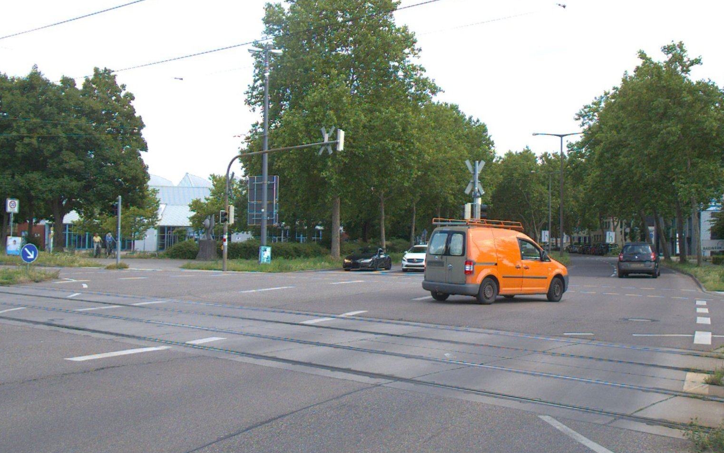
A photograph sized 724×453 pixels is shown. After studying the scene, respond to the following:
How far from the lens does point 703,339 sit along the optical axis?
40.2ft

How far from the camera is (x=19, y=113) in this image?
5049cm

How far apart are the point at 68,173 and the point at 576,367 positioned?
4787cm

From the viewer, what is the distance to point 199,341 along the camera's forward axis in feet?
37.4

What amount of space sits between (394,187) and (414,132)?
1752 cm

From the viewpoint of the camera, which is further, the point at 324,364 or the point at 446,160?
the point at 446,160

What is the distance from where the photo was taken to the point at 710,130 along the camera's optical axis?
4044cm

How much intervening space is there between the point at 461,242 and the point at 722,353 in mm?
7687

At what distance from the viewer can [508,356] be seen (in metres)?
10.4

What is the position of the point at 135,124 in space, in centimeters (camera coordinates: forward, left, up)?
(5704, 1657, 715)

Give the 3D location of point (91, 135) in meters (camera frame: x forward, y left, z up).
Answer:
(52.49, 18.20, 5.81)

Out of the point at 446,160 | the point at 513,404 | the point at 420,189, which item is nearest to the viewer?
the point at 513,404

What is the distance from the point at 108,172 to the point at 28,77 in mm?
7952

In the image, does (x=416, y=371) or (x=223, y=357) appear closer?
(x=416, y=371)

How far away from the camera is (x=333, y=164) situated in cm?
4602

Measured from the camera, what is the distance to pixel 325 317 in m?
15.1

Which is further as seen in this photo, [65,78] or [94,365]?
[65,78]

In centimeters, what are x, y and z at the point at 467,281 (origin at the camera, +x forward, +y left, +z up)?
(1775, -246, -122)

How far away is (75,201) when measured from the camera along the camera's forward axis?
5908 centimetres

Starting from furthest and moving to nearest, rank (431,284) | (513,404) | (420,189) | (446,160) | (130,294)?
(420,189)
(446,160)
(130,294)
(431,284)
(513,404)

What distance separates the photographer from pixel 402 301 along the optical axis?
741 inches

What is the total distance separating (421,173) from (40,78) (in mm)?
28590

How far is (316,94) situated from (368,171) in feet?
23.6
